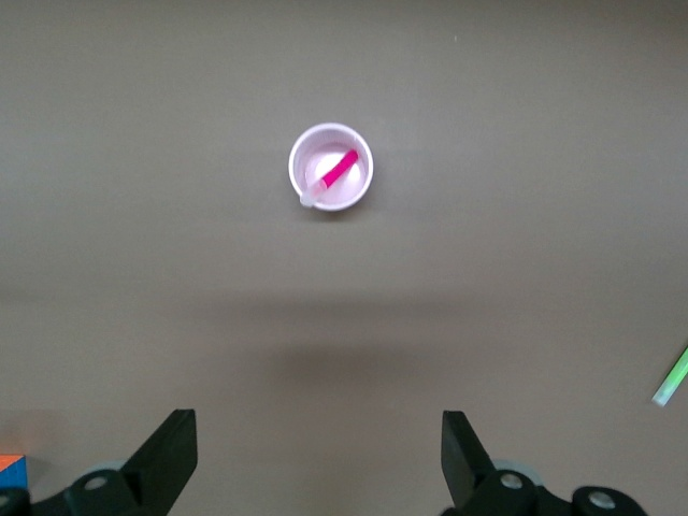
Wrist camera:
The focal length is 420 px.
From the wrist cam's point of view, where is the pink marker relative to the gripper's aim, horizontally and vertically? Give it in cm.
Go 2.6 cm left and 10.9 cm up.
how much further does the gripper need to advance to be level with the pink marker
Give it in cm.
About 27.7 cm along the axis.
